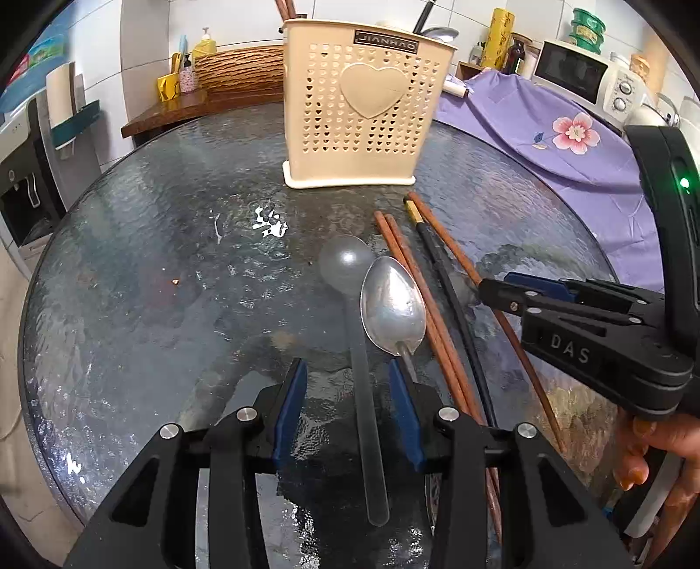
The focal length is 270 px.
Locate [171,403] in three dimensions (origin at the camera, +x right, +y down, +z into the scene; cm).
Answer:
(-9.2, 5.6, 10.8)

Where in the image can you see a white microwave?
(586,74)

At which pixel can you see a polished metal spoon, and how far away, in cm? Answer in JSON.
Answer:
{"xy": [392, 307], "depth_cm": 14.0}

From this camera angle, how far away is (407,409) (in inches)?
3.21

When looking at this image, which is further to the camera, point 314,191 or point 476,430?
point 314,191

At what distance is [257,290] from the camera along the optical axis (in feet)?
0.517

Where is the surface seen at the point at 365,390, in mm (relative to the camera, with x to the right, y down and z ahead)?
(8, 48, 128)

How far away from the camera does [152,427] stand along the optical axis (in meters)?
0.097

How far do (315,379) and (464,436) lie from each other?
0.082 metres

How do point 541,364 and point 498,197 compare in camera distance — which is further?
point 498,197

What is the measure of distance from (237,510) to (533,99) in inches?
42.82

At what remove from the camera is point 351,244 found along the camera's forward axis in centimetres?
19.0

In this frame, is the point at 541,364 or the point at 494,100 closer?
the point at 541,364

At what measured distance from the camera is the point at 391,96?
17.5 cm

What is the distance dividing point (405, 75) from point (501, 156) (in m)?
0.369

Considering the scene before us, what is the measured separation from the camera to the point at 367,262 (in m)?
0.179

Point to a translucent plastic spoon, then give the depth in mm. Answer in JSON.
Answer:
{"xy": [354, 332], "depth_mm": 148}

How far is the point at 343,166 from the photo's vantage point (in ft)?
0.740

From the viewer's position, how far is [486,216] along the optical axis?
249 millimetres

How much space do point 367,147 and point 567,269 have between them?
0.798 feet
